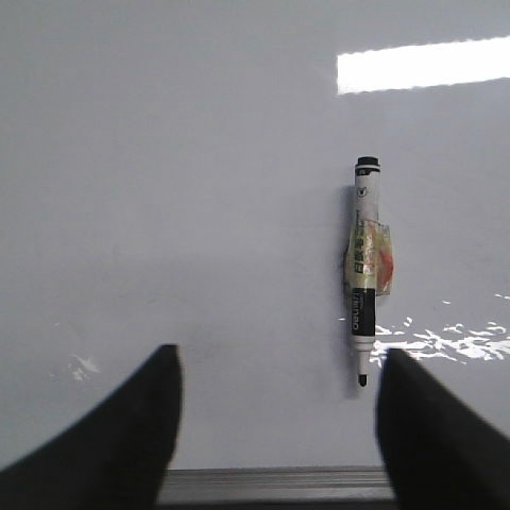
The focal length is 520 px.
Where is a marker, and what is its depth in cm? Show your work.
Pixel: (367, 186)
Edge pixels: (359, 384), (366, 156)
Size in the image = √((366 − 359)² + (384 − 156)²) = 228 px
Actual size ≈ 13.5 cm
Distance = focal length × actual size ÷ size in the image = 520 × 13.5 ÷ 228 = 30.8 cm
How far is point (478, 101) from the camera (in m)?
0.35
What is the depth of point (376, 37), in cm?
35.6
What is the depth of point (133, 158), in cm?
35.1
